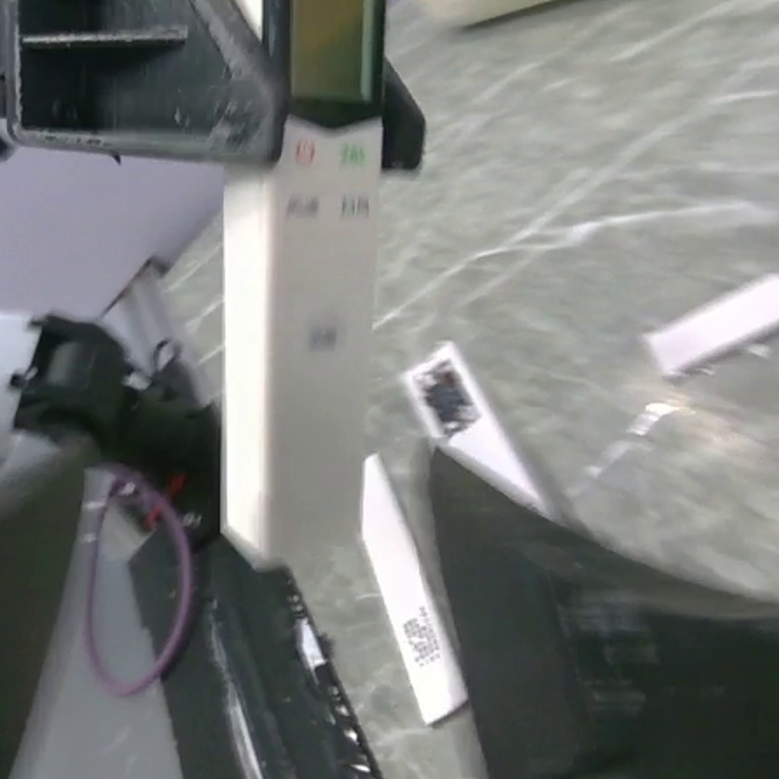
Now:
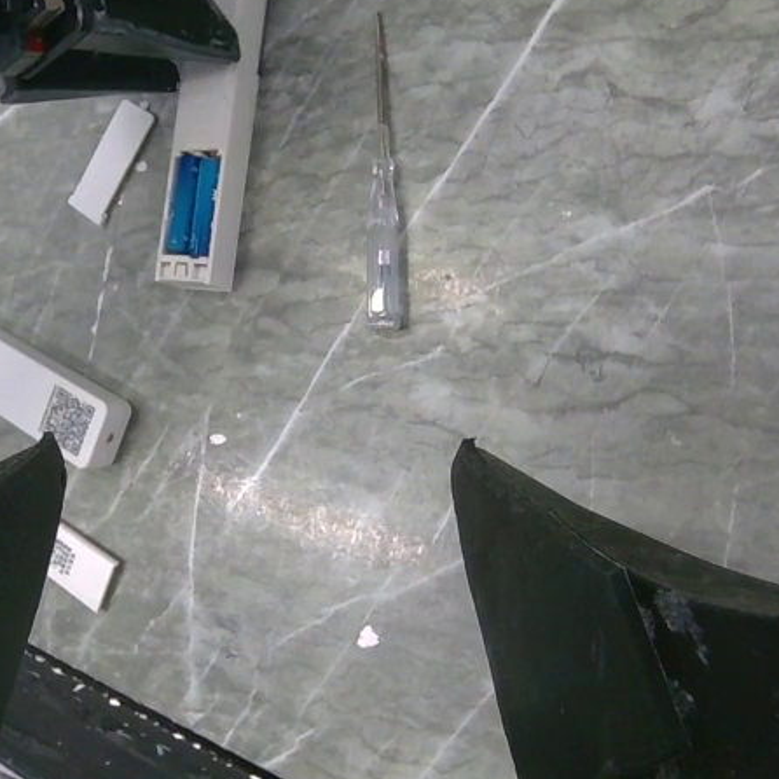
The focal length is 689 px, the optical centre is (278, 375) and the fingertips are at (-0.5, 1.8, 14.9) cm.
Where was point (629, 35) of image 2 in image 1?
out of view
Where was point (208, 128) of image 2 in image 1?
out of view
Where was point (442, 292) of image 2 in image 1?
out of view
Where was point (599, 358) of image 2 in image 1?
out of view
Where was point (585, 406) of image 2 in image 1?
out of view
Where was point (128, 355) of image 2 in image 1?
[618, 521]
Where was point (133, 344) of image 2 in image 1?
[630, 517]
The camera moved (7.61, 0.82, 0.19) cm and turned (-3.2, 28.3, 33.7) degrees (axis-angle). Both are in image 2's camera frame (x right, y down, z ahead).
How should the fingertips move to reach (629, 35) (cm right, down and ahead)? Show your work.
In image 1: out of view, so can't triangulate
Estimated depth ≈ 24.6 cm
Right of the camera ≈ 12.7 cm
Down from the camera ≈ -12.3 cm
From the fingertips = (right, down, depth) - fingertips = (12.7, -12.3, 24.6) - (-0.5, 1.8, 14.9) = (13.2, -14.1, 9.7) cm
If I closed now, would that point be between the fingertips? no
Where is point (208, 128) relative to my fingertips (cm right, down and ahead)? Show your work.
In image 1: out of view, so can't triangulate
Estimated depth ≈ 29.8 cm
Right of the camera = (x - centre x) × depth / focal length = (208 - 278) × 29.8 / 689 = -3.0 cm
Down from the camera = (y - centre y) × depth / focal length = (128 - 375) × 29.8 / 689 = -10.7 cm
From the fingertips = (right, down, depth) - fingertips = (-3.0, -10.7, 29.8) - (-0.5, 1.8, 14.9) = (-2.5, -12.5, 14.9) cm
If I closed now, would that point be between the fingertips? no
